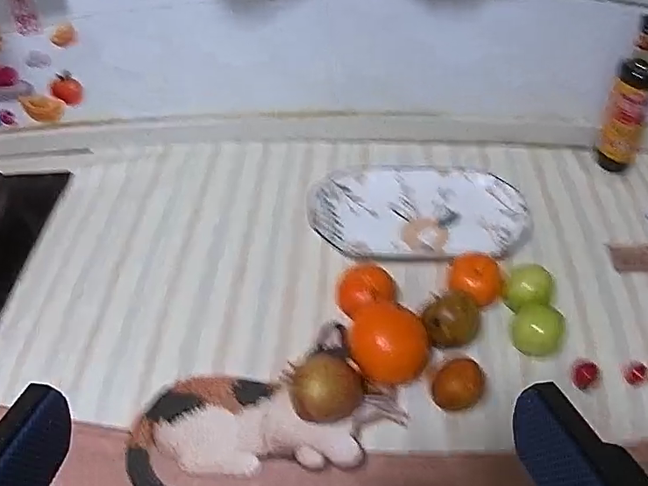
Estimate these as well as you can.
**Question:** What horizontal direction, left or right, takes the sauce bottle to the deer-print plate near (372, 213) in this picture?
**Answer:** left

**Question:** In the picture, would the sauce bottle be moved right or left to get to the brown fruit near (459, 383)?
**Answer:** left

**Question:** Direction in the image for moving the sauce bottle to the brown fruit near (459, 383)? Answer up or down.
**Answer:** down

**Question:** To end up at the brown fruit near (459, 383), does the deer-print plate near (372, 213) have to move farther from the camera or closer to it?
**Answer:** closer

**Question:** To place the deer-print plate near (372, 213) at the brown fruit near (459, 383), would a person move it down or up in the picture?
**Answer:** down

